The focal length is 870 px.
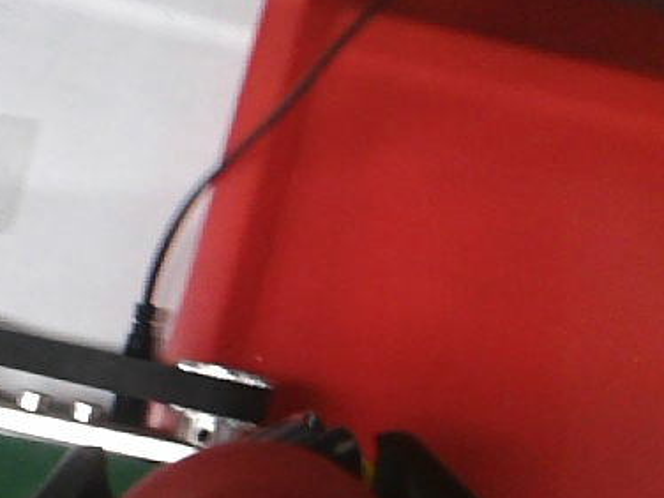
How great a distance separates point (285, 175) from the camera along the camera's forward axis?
284mm

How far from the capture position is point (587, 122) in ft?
1.031

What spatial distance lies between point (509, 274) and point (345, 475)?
21.2 centimetres

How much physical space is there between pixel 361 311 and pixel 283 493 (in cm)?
19.9

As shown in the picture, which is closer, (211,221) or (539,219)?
(211,221)

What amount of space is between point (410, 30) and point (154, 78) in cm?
9.0

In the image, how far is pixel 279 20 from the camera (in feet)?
0.909

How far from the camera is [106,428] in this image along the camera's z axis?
0.680ft

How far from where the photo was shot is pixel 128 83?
0.963 feet

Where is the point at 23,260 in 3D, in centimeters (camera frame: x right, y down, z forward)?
(-10.0, 0.4, 27.5)

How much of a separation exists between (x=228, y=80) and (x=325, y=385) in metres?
0.109

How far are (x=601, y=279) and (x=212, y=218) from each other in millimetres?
135

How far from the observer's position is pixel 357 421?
0.929 feet

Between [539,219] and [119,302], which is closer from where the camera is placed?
[119,302]

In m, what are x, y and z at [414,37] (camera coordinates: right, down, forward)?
(0.028, -0.073, 0.310)

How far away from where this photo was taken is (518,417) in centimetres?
29.2

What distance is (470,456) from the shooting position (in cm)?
28.7

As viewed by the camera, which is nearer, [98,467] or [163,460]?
[98,467]

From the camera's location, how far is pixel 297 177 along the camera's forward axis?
0.958 feet

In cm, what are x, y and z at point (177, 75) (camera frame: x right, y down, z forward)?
(-5.3, -6.0, 29.7)

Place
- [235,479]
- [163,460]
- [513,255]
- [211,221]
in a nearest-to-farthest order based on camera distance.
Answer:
1. [235,479]
2. [163,460]
3. [211,221]
4. [513,255]

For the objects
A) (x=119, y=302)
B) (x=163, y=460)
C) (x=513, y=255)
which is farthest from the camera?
(x=513, y=255)

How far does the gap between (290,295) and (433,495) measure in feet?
0.631
